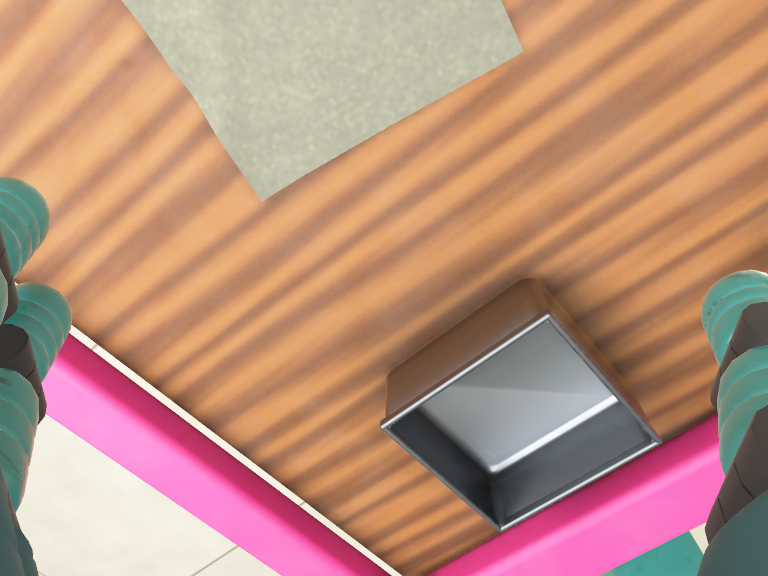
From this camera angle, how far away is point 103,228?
1.179 feet

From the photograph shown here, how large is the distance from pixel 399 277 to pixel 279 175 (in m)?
0.093

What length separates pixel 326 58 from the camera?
12.31 inches

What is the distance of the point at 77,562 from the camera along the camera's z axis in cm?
159.1

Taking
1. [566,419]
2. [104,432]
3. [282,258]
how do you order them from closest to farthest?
1. [282,258]
2. [104,432]
3. [566,419]

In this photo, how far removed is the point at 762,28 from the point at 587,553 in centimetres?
34.9

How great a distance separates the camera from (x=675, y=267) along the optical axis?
369 mm

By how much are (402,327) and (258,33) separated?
18.8cm

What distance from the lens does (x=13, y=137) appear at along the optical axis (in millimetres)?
334

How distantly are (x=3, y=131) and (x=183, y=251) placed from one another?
11.1 cm

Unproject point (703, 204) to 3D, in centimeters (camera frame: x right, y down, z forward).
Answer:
(18.0, -4.7, 35.0)

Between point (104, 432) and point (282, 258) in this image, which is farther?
point (104, 432)

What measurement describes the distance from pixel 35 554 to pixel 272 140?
5.492ft

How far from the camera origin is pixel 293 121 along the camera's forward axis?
12.91 inches

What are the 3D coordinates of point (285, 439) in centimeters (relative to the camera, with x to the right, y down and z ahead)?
(-6.9, 10.6, 43.6)

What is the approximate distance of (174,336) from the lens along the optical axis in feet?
1.296

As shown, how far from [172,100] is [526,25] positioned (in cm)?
18.4

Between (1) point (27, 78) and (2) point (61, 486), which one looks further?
(2) point (61, 486)

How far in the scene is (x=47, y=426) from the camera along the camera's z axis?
4.502ft

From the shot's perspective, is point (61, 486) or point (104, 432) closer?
point (104, 432)

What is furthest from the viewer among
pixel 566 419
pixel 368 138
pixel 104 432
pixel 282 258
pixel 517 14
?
pixel 566 419

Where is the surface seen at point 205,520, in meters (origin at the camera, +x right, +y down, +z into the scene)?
(-0.124, 0.161, 0.430)

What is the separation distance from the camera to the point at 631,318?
15.21 inches
